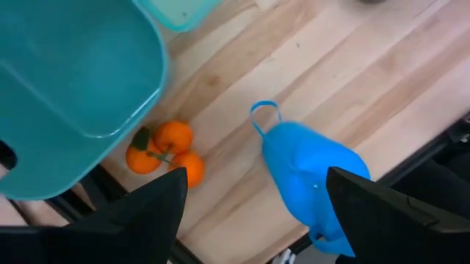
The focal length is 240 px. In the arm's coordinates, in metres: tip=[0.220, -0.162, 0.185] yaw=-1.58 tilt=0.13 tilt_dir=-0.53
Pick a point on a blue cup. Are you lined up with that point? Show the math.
Blue cup: pixel (312, 176)
Going straight down, the gripper lands at: (235, 112)
Error right in the image ≈ 0.047 m
Error up in the image ≈ -0.027 m
Image right, in the arm's axes = (cos(yaw), sin(yaw)) = (cos(-1.58), sin(-1.58)) = (-0.009, -1.000)
Image up, in the arm's axes = (-sin(yaw), cos(yaw)) = (1.000, -0.009)
Move = error right * image right + error up * image up = 0.047 * (-0.009, -1.000) + (-0.027) * (1.000, -0.009) = (-0.027, -0.047) m
Goal = tip + move = (0.220, -0.162) + (-0.027, -0.047) = (0.193, -0.209) m
Distance to move = sqrt((-0.027)^2 + (-0.047)^2) = 0.054 m
Lined up (within 0.02 m)? 0.054 >= 0.02, so no
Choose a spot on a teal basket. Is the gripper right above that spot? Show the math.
Teal basket: pixel (66, 81)
Going straight down, the gripper lands at: (235, 112)
Error right in the image ≈ -0.202 m
Error up in the image ≈ 0.041 m
Image right, in the arm's axes = (cos(yaw), sin(yaw)) = (cos(-1.58), sin(-1.58)) = (-0.009, -1.000)
Image up, in the arm's axes = (-sin(yaw), cos(yaw)) = (1.000, -0.009)
Move = error right * image right + error up * image up = -0.202 * (-0.009, -1.000) + 0.041 * (1.000, -0.009) = (0.043, 0.202) m
Goal = tip + move = (0.220, -0.162) + (0.043, 0.202) = (0.263, 0.040) m
Distance to move = sqrt(0.043^2 + 0.202^2) = 0.207 m
Lined up (within 0.02 m)? 0.207 >= 0.02, so no
